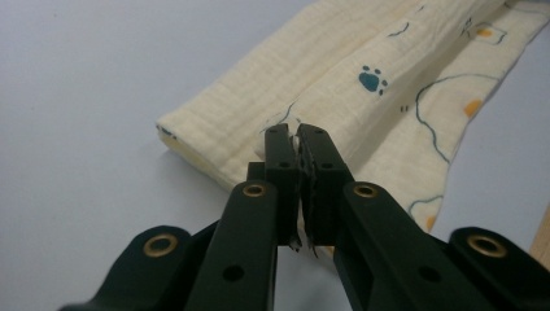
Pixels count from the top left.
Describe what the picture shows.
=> A black two-jawed gripper is in front of a folded cream cloth with blue and orange patterns, lying on a pale surface.
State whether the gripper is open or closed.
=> The gripper looks closed, with its two jaws nearly touching.
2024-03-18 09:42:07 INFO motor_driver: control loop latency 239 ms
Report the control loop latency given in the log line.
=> 239 ms
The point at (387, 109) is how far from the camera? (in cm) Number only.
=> 15.1
